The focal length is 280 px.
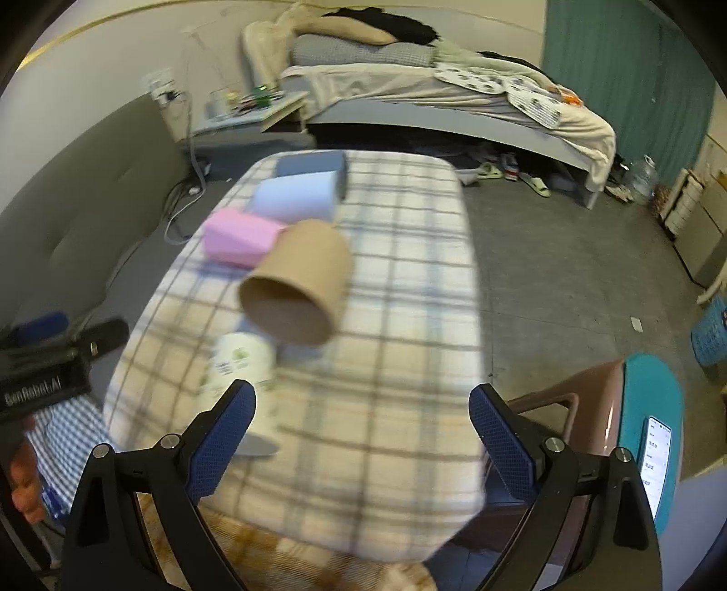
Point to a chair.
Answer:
(636,432)

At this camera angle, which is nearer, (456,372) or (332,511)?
(332,511)

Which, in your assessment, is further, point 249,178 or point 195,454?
point 249,178

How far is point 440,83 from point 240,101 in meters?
1.012

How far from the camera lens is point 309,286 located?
0.195 m

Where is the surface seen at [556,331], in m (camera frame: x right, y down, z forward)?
(0.679, 0.093, 0.812)

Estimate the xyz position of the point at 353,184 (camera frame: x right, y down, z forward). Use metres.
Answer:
(-0.015, -0.191, 0.417)

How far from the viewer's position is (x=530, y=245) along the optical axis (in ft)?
3.478

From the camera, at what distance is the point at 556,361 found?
747 mm

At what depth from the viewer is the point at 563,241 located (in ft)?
3.566

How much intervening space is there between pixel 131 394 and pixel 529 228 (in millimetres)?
1466

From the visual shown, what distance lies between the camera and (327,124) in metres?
1.603

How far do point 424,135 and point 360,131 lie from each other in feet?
1.454

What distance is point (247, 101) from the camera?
39.39 inches

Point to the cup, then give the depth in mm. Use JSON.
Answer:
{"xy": [241, 359], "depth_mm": 199}

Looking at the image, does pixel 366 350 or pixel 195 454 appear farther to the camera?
pixel 366 350

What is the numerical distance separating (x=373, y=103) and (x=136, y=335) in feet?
4.855

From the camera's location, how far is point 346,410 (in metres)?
0.216

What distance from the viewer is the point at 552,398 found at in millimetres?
393
